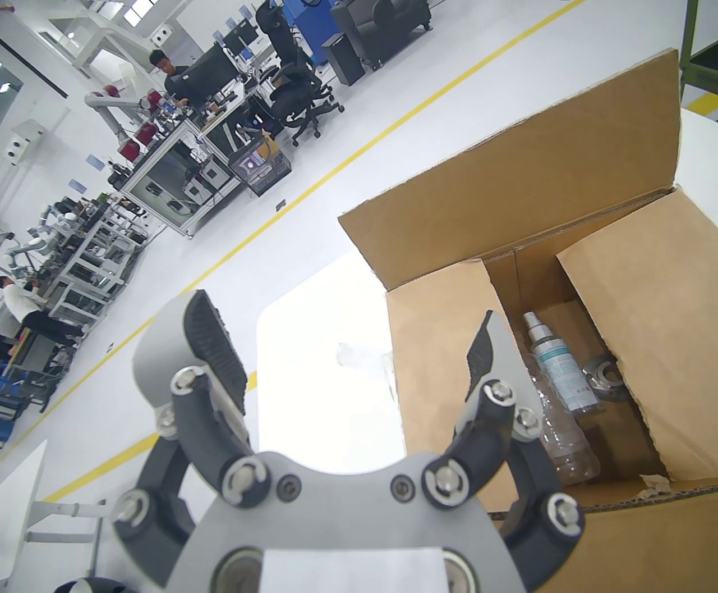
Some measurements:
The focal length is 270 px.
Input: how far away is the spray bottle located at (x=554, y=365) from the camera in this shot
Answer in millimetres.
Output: About 324 millimetres
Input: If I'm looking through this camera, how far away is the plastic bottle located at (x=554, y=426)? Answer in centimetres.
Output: About 30.4 centimetres
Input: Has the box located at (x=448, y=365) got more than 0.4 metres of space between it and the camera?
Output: No
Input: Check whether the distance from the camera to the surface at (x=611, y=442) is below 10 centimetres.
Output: No
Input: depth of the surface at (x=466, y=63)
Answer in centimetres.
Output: About 214.1 centimetres
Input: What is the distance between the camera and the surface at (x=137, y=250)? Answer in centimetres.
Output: About 461.8 centimetres
